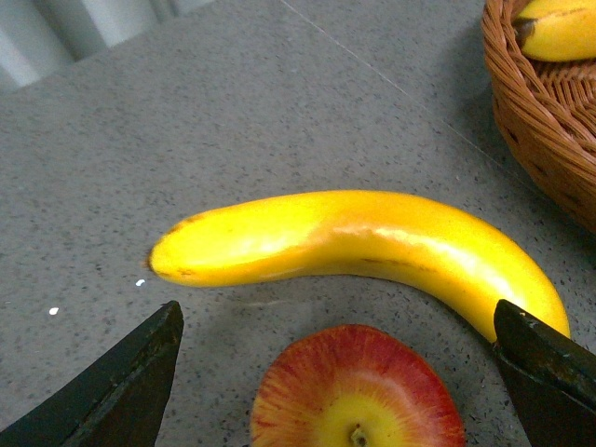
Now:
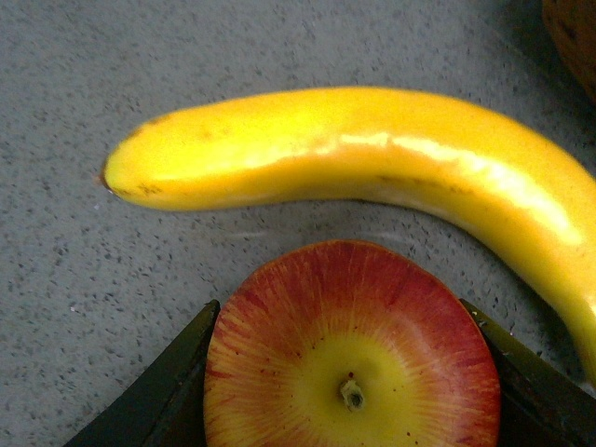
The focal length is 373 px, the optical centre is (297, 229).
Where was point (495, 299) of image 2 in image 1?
[467, 356]
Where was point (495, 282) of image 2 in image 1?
[467, 341]
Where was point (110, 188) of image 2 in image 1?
[153, 271]
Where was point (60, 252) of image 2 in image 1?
[109, 323]
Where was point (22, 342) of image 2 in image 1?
hidden
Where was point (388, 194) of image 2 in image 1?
[373, 271]
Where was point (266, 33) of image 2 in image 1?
[274, 138]
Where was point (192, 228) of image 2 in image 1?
[216, 300]
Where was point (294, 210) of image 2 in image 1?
[299, 284]
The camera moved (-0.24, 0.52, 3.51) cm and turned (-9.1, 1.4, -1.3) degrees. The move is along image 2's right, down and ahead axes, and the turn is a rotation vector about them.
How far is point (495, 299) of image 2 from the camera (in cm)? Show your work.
Match in image 1: (467, 356)
Lens distortion: small
With the camera's turn undone = (467, 356) rotated by (9.1, -1.4, 1.3) degrees = (447, 295)
Disparity in x = 447 − 495 = -48 px
Pixels from centre = 447 − 297 = 150 px
Depth = (focal length × move right − pixels from centre × move ahead) / disparity = (373 × (-0.24) − 150 × 3.51) / (-48) = (-89.52 − 526.5) / (-48) = -616.02 / (-48) = 12.8 cm
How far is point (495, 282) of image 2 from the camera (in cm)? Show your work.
Match in image 1: (467, 341)
Lens distortion: small
With the camera's turn undone = (467, 341) rotated by (9.1, -1.4, 1.3) degrees = (449, 282)
Disparity in x = 449 − 495 = -46 px
Pixels from centre = 449 − 297 = 152 px
Depth = (focal length × move right − pixels from centre × move ahead) / disparity = (373 × (-0.24) − 152 × 3.51) / (-46) = (-89.52 − 533.52) / (-46) = -623.04 / (-46) = 13.5 cm
